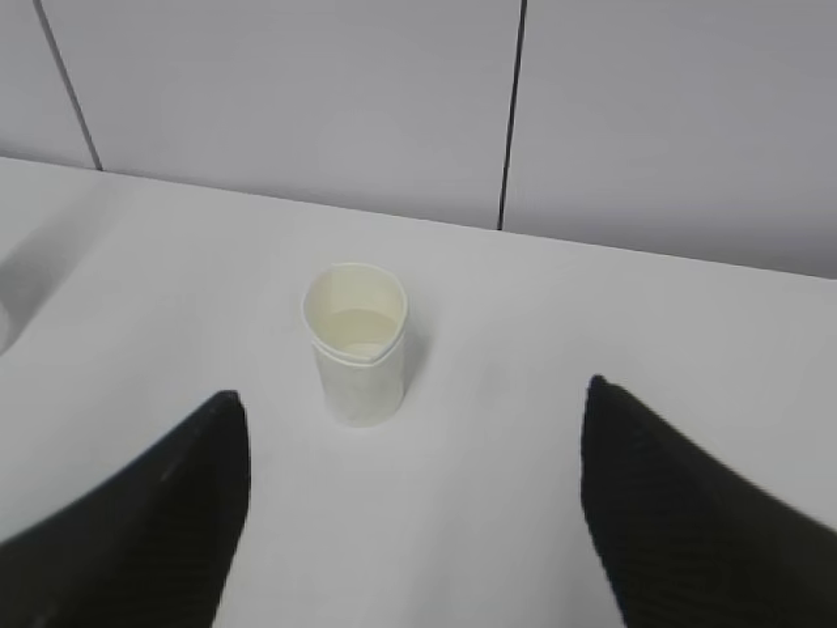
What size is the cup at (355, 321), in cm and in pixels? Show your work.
Physical size ≈ 10.6 cm
Opposite edges: (355, 263), (355, 425)
Apparent size = 425 - 263 = 162 px
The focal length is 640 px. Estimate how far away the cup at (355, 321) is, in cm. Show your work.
Depth = focal length * physical size / apparent size = 640 * 10.6 / 162 = 41.9 cm
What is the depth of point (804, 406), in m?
0.436
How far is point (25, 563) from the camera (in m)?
0.068
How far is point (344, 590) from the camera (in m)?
0.353
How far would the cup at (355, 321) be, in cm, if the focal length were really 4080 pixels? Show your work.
Depth = focal length * physical size / apparent size = 4080 * 10.6 / 162 = 267.0 cm
